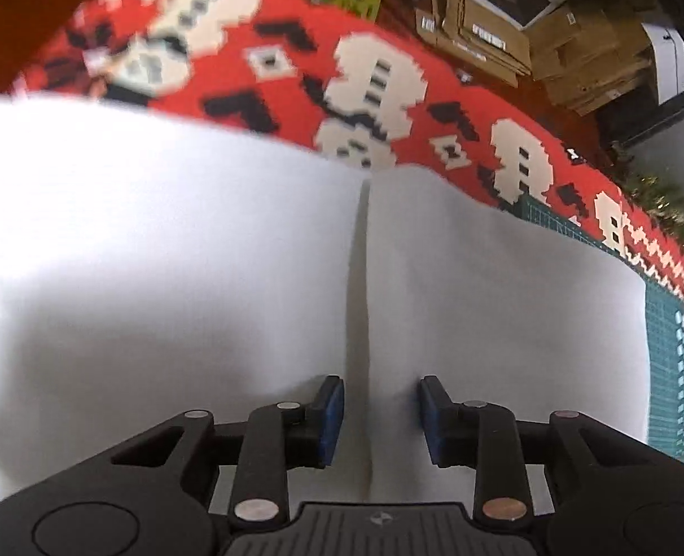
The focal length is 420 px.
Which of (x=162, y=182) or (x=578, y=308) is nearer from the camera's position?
(x=162, y=182)

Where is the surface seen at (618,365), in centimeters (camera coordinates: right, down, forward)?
(17.8, 5.6, 22.5)

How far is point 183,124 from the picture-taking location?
179 millimetres

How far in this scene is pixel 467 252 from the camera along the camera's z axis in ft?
0.647

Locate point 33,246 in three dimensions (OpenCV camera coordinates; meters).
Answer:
(-0.122, -0.013, 0.132)

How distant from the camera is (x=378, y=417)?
153 mm

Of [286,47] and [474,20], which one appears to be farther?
[474,20]

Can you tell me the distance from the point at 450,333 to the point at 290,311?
7.1cm

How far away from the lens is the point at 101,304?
141mm

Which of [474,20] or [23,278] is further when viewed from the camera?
[474,20]

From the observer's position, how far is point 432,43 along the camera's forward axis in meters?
1.064

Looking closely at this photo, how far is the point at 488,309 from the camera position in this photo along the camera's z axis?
7.67 inches

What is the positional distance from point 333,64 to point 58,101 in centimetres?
16.4

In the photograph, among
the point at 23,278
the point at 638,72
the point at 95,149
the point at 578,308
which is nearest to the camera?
the point at 23,278

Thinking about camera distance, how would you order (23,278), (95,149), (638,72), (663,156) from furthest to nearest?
(663,156) > (638,72) > (95,149) > (23,278)

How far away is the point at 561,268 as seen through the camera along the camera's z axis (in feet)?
0.730

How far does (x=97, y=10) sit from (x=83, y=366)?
208 millimetres

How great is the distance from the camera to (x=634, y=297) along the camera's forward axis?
0.814 ft

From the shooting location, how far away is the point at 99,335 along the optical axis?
137mm

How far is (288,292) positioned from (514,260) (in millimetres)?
120

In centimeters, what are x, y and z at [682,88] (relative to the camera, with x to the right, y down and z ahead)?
(113.0, -66.8, 96.3)

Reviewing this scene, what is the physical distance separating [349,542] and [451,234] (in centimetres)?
16.3

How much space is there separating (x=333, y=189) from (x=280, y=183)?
0.026 meters
